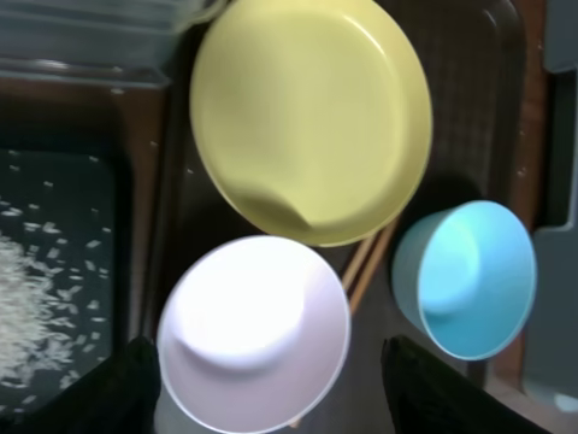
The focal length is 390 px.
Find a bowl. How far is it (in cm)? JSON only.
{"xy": [464, 275], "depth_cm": 34.3}
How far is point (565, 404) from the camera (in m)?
0.354
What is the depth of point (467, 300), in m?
0.339
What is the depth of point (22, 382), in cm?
23.0
